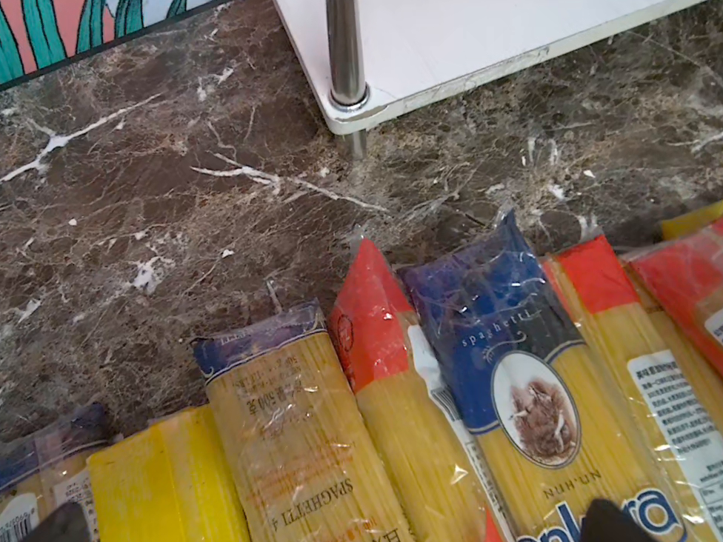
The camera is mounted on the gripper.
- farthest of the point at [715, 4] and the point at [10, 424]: The point at [715, 4].
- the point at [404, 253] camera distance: 0.380 m.
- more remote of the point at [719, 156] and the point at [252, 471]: The point at [719, 156].
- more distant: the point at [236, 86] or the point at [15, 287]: The point at [236, 86].
